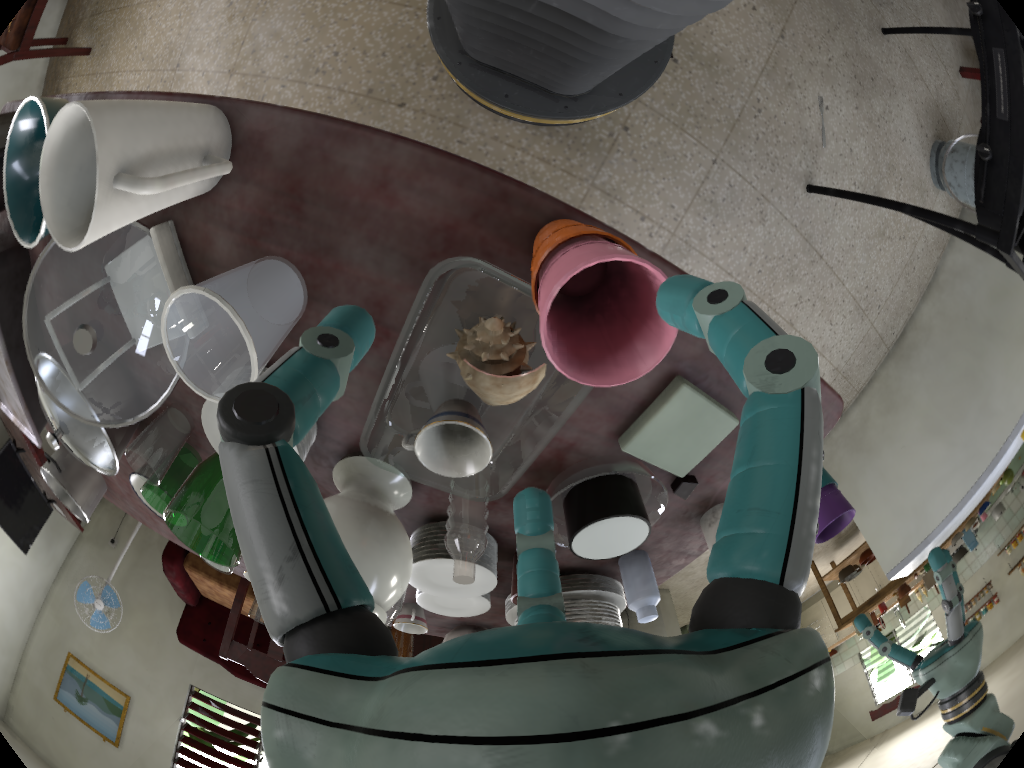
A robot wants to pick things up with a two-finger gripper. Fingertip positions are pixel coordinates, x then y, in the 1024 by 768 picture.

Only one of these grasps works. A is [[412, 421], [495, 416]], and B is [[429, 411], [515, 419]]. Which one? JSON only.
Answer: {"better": "A", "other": "finger_hits_object"}

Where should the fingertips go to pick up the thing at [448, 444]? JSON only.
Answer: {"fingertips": [[414, 425], [497, 437]]}

